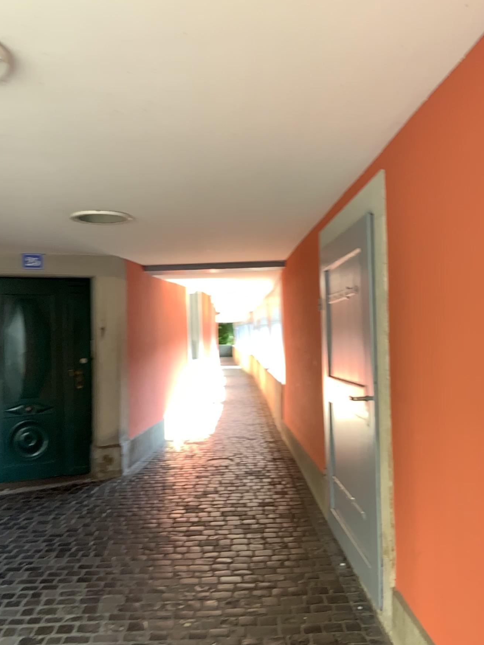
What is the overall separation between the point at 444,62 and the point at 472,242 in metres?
0.54

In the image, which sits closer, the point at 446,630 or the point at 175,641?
the point at 446,630

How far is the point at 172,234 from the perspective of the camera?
15.2 feet

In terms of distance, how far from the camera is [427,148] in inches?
79.8

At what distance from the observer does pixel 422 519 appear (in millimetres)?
2144

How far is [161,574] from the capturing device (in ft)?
10.7

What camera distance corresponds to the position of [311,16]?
1483mm

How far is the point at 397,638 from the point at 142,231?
3111mm

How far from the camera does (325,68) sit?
1.78 m

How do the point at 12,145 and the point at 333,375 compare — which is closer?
the point at 12,145

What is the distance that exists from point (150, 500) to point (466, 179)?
3.62m

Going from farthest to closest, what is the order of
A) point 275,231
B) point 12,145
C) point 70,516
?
point 275,231 → point 70,516 → point 12,145

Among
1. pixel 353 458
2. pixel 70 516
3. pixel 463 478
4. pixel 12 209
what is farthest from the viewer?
pixel 70 516

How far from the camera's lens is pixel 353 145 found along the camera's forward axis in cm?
252

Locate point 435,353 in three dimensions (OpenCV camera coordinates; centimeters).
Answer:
(66, 11, 201)

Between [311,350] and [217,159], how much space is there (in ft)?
8.45

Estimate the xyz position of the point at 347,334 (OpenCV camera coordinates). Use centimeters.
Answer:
(59, 7, 332)

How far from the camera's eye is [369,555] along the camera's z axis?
2.82 metres

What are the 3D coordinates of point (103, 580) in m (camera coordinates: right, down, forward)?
(-0.75, 1.41, 3.21)

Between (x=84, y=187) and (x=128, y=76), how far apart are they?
4.47 feet

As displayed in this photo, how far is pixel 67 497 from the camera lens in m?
4.73

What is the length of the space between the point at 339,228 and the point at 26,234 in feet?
7.63

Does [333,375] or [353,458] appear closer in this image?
[353,458]
